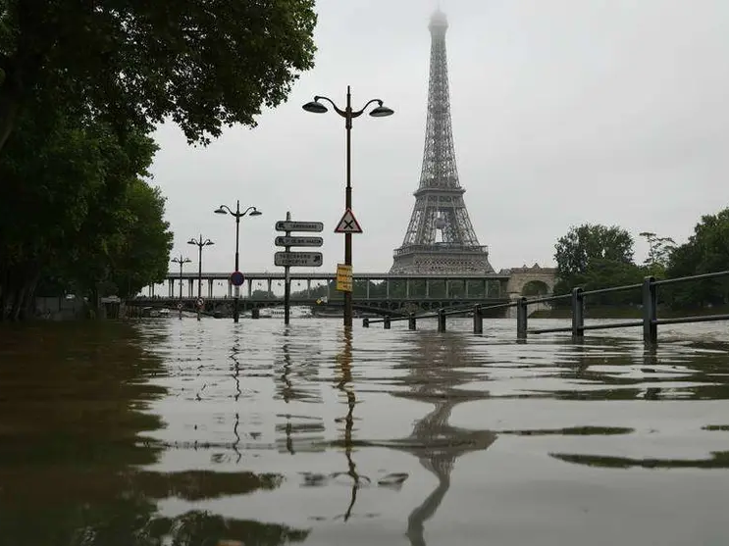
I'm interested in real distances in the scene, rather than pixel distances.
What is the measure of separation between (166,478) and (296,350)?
19.9 ft

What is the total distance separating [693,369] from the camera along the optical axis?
4972mm

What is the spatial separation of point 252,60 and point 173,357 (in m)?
11.1

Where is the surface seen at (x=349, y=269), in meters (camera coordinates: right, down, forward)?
(-0.42, -0.11, 21.33)

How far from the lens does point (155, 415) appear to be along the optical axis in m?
2.73

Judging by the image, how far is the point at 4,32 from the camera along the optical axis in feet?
57.1

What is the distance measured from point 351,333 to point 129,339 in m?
4.99

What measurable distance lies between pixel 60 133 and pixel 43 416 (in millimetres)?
21484

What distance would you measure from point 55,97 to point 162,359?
1315 centimetres

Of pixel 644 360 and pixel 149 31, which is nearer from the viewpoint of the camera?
pixel 644 360

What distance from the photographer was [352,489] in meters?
1.58

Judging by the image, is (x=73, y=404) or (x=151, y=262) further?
(x=151, y=262)

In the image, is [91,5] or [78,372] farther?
[91,5]

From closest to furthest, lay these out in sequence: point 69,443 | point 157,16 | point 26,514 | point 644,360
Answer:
1. point 26,514
2. point 69,443
3. point 644,360
4. point 157,16

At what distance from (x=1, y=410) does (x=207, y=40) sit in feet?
45.7

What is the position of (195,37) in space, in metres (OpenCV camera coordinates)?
(-3.56, -4.96, 15.78)

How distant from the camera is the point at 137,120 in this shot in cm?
1823

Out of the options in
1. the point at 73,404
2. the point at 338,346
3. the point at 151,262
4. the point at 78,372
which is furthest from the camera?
the point at 151,262

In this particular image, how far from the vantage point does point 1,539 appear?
4.05 feet

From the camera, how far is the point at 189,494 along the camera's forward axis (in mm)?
1528

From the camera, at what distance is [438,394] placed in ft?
11.3

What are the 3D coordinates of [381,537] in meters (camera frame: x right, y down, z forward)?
(0.03, 0.45, 1.27)

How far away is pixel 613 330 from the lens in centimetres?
1822
